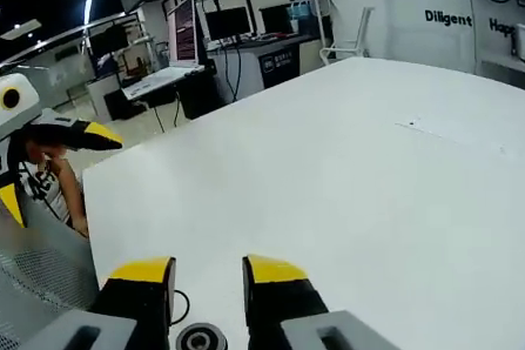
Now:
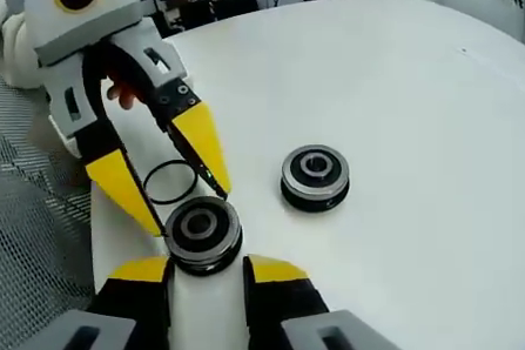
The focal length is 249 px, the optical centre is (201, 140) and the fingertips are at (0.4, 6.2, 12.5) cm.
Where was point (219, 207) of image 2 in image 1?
[210, 330]
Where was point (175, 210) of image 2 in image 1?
[180, 333]
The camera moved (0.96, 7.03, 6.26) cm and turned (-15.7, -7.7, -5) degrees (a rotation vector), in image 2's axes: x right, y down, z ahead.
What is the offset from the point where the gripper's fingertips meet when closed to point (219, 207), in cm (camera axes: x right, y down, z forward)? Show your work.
Same point in image 1: (210, 330)
Lens distortion: too large to triangulate
Depth by eye ~ 13.1 cm
Right of the camera = (x - centre x) * depth / focal length = (219 - 201) * 13.1 / 249 = 0.9 cm
Down from the camera = (y - centre y) * depth / focal length = (207 - 140) * 13.1 / 249 = 3.5 cm
Offset = (right, down, depth) - fingertips = (0.9, 3.5, 13.1) - (0.4, 6.2, 12.5) = (0.5, -2.7, 0.6) cm
Would closing now pinch that exact spot? no
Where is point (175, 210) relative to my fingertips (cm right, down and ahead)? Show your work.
Same point in image 1: (180, 333)
Lens distortion: too large to triangulate
Depth by eye ~ 13.7 cm
Right of the camera ~ -1.5 cm
Down from the camera ~ 4.0 cm
Offset = (right, down, depth) - fingertips = (-1.5, 4.0, 13.7) - (0.4, 6.2, 12.5) = (-1.9, -2.2, 1.2) cm
Would closing now pinch that exact spot? no
